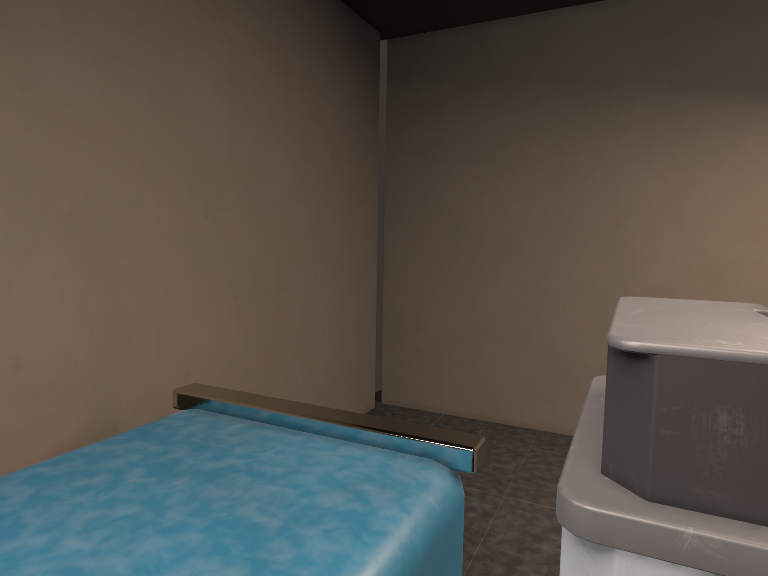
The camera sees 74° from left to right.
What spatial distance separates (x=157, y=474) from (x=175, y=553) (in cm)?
29.5

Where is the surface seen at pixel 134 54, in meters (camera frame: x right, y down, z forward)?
(-0.815, -0.763, 1.658)

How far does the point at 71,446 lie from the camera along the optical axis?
153.9cm

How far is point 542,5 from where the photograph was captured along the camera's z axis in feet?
9.093

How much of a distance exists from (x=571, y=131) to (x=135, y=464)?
2658 mm

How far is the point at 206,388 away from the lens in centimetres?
148.9

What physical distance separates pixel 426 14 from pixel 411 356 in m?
2.068

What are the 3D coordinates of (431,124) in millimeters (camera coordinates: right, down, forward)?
(297, -1024, 3177)

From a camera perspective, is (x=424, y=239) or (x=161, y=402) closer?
(x=161, y=402)

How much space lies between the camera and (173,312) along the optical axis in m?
1.855

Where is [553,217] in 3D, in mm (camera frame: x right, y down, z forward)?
(967, -402, 2896)

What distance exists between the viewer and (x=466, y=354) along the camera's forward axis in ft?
10.446

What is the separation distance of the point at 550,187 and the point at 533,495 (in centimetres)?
165.1

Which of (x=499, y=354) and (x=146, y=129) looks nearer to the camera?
(x=146, y=129)

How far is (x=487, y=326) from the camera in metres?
3.112

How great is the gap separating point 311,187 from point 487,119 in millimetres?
1181

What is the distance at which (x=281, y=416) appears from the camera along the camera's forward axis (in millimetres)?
1304

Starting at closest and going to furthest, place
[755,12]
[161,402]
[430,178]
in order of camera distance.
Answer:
1. [161,402]
2. [755,12]
3. [430,178]

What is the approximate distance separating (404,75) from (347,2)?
60.2 cm

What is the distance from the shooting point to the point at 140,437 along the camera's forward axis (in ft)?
3.987

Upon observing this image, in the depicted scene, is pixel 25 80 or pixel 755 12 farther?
pixel 755 12

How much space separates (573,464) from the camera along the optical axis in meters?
0.255

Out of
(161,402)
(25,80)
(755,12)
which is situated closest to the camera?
(25,80)
